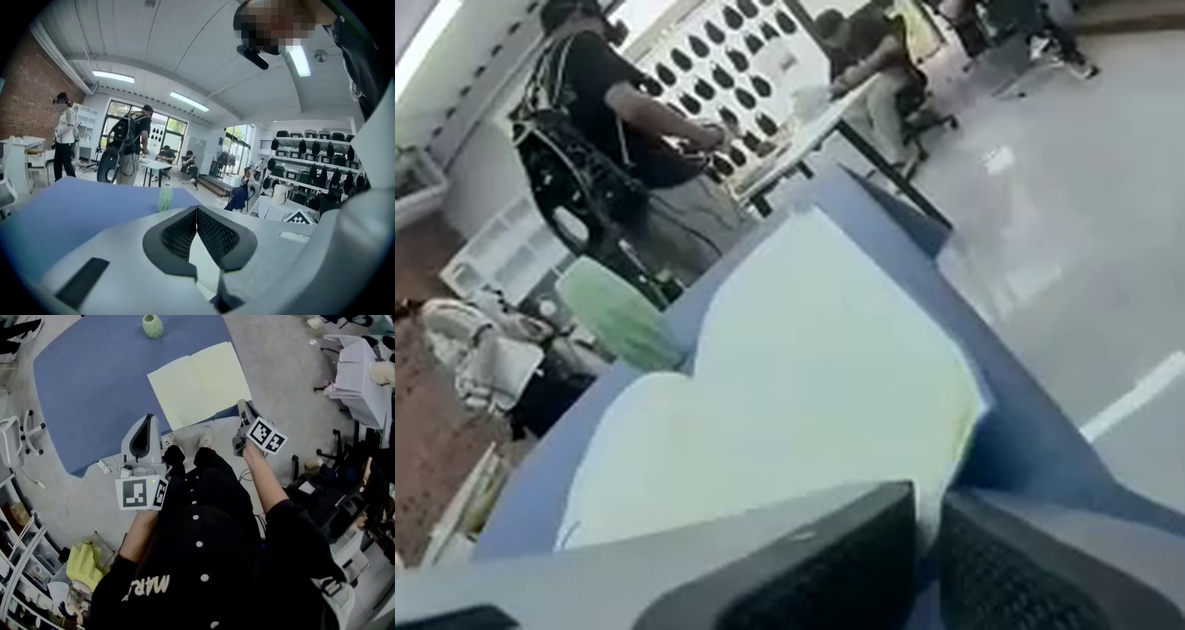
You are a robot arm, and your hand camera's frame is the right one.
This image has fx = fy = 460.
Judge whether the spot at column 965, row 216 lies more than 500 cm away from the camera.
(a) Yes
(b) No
b
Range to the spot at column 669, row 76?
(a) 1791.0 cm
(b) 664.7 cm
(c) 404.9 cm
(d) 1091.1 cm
c
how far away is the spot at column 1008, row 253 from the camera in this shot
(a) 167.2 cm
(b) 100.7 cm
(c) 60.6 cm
a
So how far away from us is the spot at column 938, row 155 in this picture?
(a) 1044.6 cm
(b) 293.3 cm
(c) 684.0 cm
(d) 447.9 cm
b
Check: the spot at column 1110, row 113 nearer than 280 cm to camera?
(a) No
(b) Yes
b
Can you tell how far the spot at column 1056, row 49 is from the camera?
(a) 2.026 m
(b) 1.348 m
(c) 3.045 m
a
